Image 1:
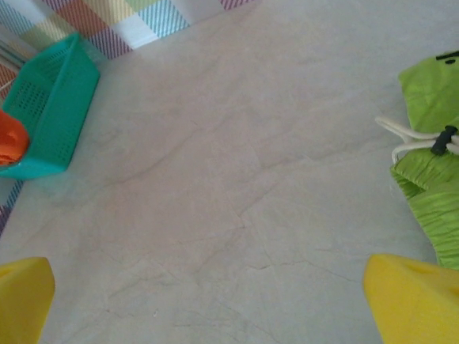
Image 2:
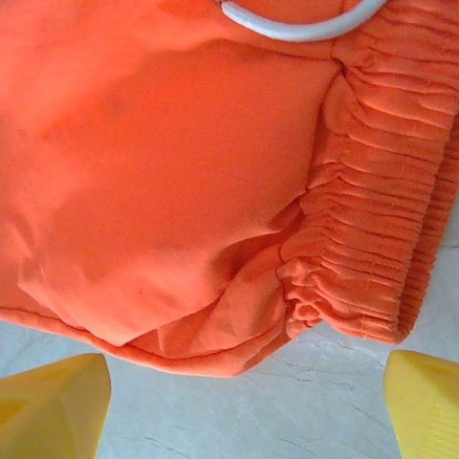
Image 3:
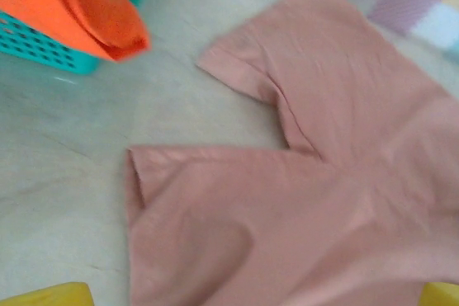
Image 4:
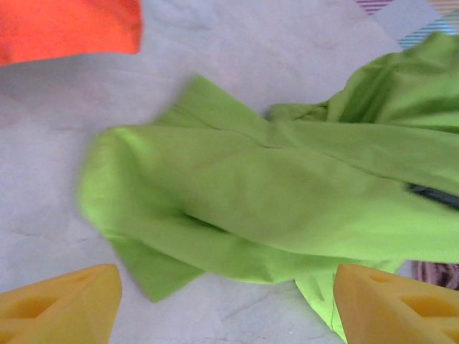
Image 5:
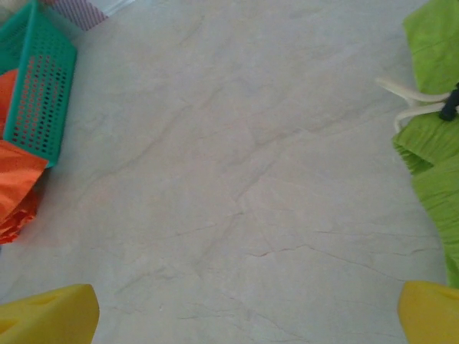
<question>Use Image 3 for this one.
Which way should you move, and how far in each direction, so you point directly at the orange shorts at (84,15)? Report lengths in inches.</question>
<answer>4 inches to the left and 3 inches up.</answer>
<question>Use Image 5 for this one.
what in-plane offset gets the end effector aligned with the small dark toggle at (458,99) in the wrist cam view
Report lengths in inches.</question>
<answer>It needs 5 inches to the right and 2 inches up.</answer>
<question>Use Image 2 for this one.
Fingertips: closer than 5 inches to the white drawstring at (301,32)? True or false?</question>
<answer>True.</answer>
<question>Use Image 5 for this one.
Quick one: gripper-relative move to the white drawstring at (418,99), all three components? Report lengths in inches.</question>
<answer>I'd say 5 inches to the right, 1 inch up and 6 inches forward.</answer>
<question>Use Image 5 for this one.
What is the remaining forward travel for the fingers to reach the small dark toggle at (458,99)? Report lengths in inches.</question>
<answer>Roughly 5 inches ahead of the tips.</answer>
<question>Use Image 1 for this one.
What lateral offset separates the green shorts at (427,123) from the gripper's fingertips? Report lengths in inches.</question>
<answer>Looks like 8 inches to the right.</answer>
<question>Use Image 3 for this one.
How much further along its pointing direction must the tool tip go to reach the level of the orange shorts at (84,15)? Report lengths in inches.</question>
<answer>5 inches from the fingertips.</answer>
